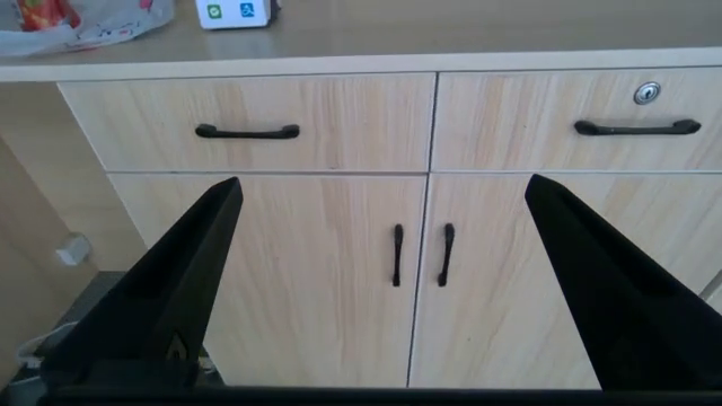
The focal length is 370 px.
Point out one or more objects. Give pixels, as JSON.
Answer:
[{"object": "scanner", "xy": [236, 11]}]

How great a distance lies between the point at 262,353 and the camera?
78.0 centimetres

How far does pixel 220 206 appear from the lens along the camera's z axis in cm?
10.5

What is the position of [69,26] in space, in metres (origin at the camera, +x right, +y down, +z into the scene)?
(-0.322, -0.200, 0.407)

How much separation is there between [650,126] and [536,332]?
43.5 cm

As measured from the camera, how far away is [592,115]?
0.398 metres

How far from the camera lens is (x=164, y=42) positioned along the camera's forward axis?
0.425 meters

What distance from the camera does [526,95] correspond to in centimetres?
38.1

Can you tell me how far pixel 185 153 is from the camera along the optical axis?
17.72 inches

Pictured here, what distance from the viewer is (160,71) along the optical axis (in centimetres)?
38.1

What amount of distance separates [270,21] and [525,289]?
1.836ft

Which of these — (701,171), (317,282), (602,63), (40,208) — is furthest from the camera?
(40,208)

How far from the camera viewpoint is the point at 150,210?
0.524 m

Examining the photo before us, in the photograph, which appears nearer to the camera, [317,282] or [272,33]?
[272,33]

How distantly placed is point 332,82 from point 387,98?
6.0 cm

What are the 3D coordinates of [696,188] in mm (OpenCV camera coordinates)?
(436, -21, 470)

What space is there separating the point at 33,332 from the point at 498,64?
1.527 metres

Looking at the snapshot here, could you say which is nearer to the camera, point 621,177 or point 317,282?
point 621,177
